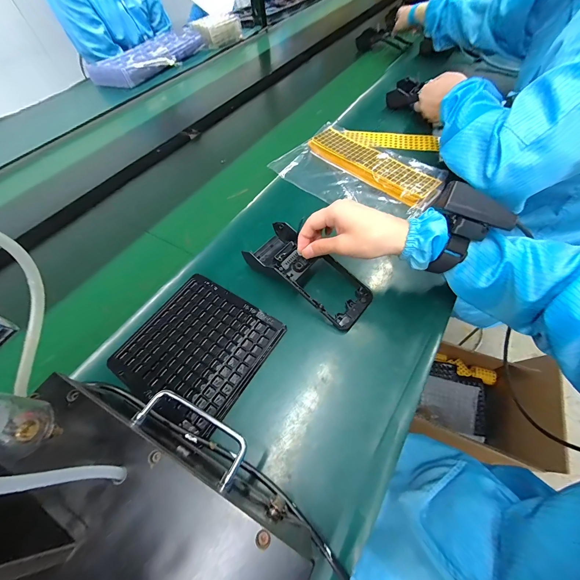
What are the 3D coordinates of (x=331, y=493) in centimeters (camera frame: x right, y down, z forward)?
(4.0, 19.9, 26.1)

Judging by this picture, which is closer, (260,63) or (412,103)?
(412,103)

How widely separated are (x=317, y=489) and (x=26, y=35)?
279.3 centimetres

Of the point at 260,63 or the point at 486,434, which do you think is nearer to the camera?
the point at 486,434

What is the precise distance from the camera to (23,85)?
176.1cm

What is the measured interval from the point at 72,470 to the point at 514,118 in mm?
573

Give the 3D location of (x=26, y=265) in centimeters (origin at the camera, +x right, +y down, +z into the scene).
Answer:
(-15.7, -1.5, 16.0)

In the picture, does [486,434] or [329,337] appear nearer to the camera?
[329,337]

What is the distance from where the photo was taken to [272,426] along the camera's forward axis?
0.298m

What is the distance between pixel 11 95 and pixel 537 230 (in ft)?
9.322

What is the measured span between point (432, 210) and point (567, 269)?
0.136 metres

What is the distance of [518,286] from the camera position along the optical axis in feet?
0.910

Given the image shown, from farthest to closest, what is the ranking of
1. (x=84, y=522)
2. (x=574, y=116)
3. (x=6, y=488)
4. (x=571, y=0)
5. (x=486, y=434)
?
(x=486, y=434)
(x=571, y=0)
(x=574, y=116)
(x=84, y=522)
(x=6, y=488)

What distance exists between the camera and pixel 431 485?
385 millimetres

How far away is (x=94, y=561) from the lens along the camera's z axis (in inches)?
6.12

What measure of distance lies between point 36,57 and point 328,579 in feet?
9.351

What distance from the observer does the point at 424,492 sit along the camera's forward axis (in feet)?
1.249

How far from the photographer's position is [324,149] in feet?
1.751

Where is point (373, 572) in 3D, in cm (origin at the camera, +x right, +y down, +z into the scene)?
(10.6, 35.8, 33.9)

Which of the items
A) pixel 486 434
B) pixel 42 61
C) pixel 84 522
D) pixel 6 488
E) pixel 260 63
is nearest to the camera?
pixel 6 488

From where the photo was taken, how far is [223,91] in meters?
1.262

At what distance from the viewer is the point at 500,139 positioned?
35.9 centimetres

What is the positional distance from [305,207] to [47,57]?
8.185 feet
